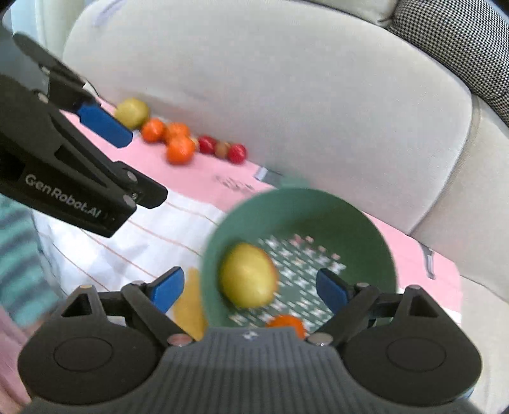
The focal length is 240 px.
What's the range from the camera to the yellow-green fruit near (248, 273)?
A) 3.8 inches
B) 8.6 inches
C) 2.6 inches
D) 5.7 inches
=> B
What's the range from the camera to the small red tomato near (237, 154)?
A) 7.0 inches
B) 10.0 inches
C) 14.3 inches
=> C
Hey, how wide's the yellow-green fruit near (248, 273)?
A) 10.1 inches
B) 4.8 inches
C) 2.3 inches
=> C
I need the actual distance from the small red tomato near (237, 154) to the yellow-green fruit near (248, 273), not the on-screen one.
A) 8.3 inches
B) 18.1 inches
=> A
